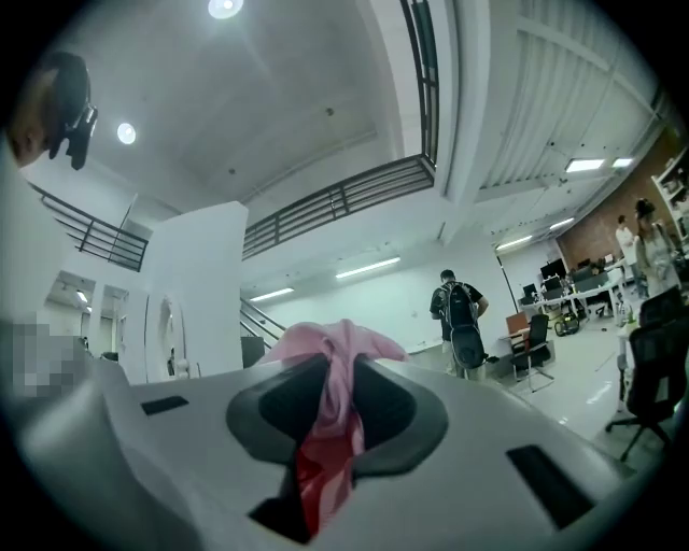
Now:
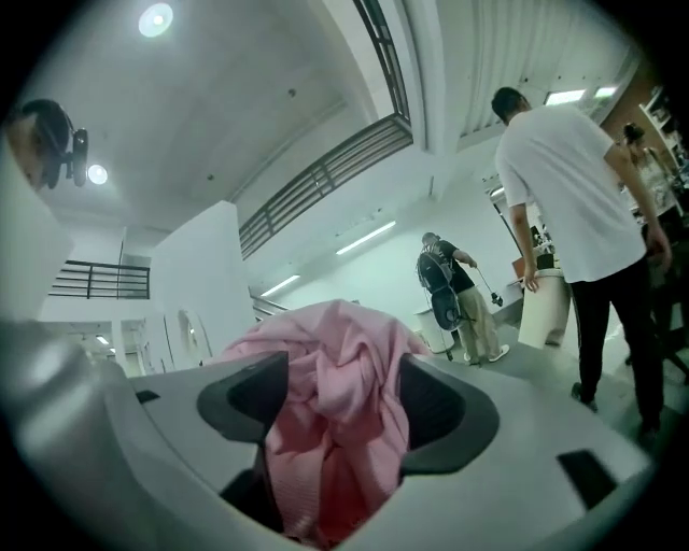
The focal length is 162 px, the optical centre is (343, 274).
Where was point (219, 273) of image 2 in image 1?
[213, 274]
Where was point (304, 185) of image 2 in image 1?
[319, 203]
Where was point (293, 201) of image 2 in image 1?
[305, 216]
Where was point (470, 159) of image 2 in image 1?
[484, 212]
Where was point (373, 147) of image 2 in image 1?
[393, 182]
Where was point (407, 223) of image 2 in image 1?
[410, 261]
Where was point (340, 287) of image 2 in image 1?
[331, 310]
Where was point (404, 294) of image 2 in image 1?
[394, 331]
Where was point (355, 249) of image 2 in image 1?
[355, 276]
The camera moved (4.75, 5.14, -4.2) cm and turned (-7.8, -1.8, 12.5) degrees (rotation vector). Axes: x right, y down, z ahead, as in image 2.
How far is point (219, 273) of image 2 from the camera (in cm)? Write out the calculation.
Same point in image 1: (213, 274)
Lens distortion: too large to triangulate
Estimated depth ≈ 81.0 cm
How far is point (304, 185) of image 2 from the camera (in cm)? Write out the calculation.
Same point in image 1: (319, 203)
Lens distortion: too large to triangulate
Estimated depth ≈ 278.6 cm
